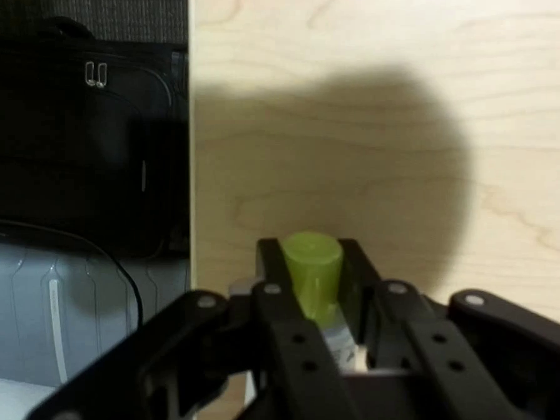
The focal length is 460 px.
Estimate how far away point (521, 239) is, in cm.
17.8
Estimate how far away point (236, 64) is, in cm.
16.1
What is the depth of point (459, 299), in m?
0.123
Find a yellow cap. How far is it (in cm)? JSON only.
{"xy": [313, 249], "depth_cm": 15.9}
